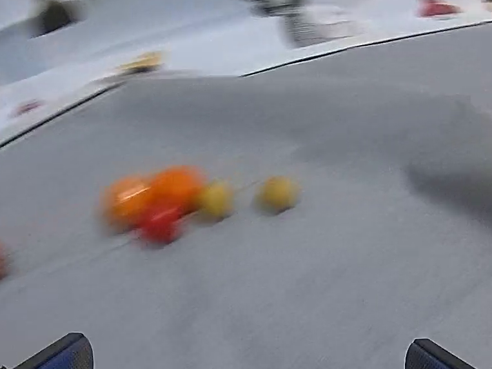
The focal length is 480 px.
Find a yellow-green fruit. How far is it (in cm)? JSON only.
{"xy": [216, 197], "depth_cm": 35.9}
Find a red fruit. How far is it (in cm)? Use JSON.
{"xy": [162, 220], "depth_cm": 34.5}
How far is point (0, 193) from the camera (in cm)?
40.9
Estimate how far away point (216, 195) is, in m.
0.360
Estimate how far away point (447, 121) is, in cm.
34.8
